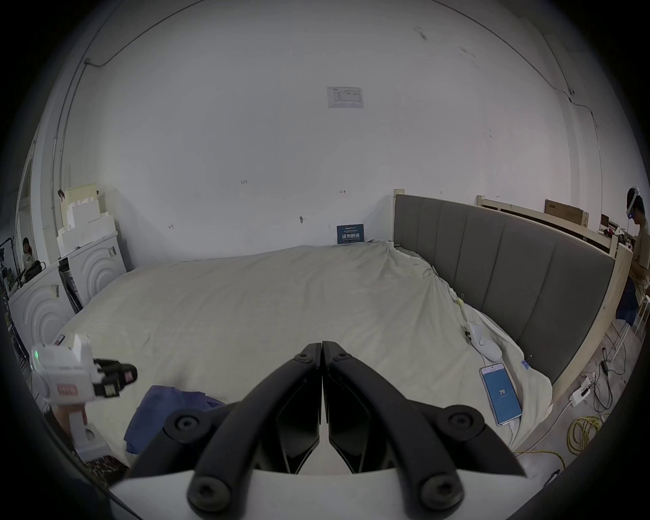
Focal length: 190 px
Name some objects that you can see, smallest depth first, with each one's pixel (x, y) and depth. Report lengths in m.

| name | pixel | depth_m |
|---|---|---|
| white computer mouse | [479, 334] | 0.351 |
| white paper notice | [338, 97] | 0.926 |
| dark blue sign | [346, 234] | 1.257 |

